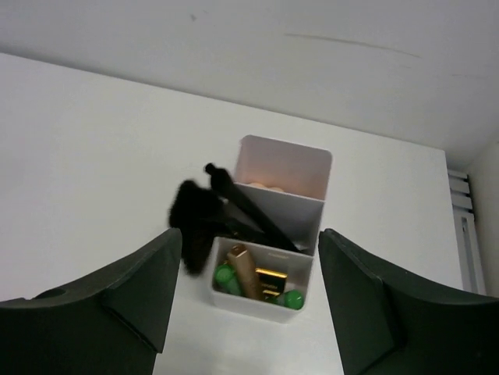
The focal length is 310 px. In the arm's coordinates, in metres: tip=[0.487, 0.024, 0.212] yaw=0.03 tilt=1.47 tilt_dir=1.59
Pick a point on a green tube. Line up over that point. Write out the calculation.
Green tube: pixel (226, 279)
Where the gripper would land: (241, 330)
Offset right in the image ≈ -0.016 m
Offset up in the image ≈ 0.032 m
Image right, in the arm's axes = (cos(yaw), sin(yaw)) = (cos(0.03), sin(0.03)) = (1.000, 0.030)
Image up, in the arm's axes = (-sin(yaw), cos(yaw)) = (-0.030, 1.000)
Move = offset right × image right + offset up × image up = -0.016 × (1.000, 0.030) + 0.032 × (-0.030, 1.000) = (-0.017, 0.032) m
Goal = tip + move = (0.487, 0.024) + (-0.017, 0.032) = (0.470, 0.056) m
Length of the move = √((-0.017)² + 0.032²) = 0.036 m
Lined up already (within 0.02 m)? 0.036 ≥ 0.02, so no
